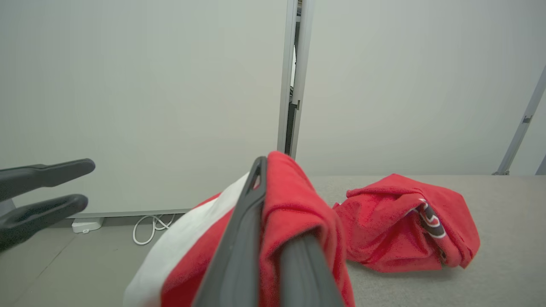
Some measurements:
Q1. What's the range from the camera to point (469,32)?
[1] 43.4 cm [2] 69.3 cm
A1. [2]

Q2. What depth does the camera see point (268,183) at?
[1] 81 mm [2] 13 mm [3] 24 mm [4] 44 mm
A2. [1]

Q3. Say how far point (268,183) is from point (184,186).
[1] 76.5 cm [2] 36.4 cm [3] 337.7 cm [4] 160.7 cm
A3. [1]

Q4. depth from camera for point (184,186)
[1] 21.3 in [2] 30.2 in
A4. [2]

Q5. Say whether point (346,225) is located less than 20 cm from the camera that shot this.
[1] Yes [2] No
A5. [2]

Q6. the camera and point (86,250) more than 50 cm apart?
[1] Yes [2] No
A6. [1]

